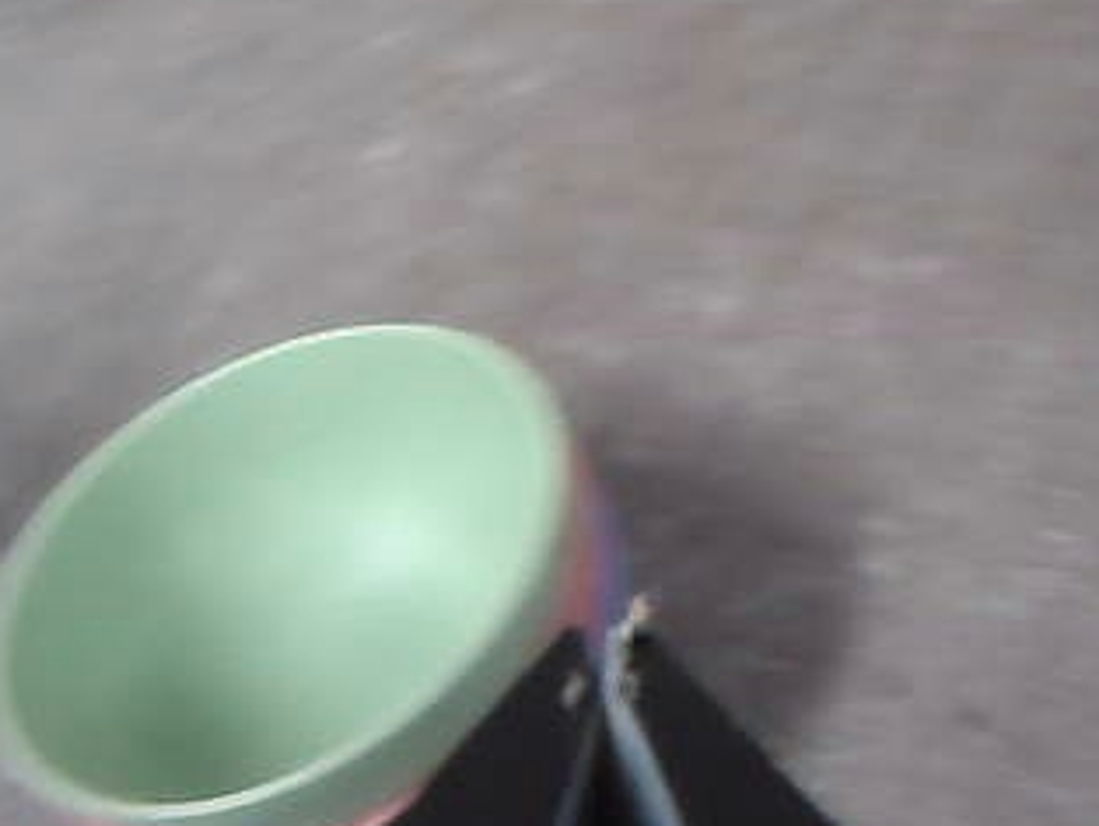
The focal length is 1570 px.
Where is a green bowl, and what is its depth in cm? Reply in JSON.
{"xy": [246, 628], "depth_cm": 45.0}
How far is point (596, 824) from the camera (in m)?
0.12
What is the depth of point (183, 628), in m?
0.44
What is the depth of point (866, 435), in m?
0.49
